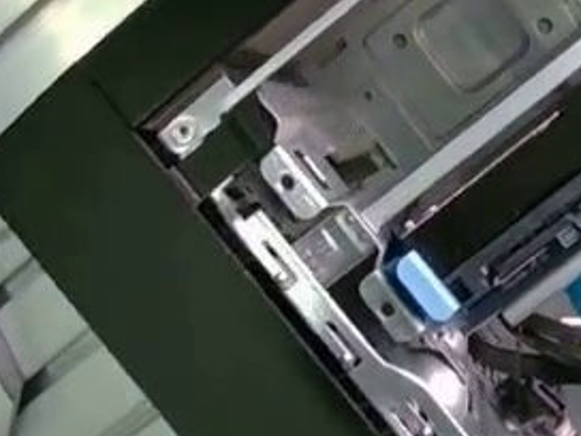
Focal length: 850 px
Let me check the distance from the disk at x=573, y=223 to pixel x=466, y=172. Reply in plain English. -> Measured point to point, the disk at x=573, y=223 and pixel x=466, y=172 are 1.0 inches apart.
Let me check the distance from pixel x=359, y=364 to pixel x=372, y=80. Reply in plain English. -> Measured point to point, pixel x=359, y=364 and pixel x=372, y=80 are 6.9 inches apart.
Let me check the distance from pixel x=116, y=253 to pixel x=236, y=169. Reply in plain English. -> Measured point to point, pixel x=116, y=253 and pixel x=236, y=169 are 1.2 inches apart.
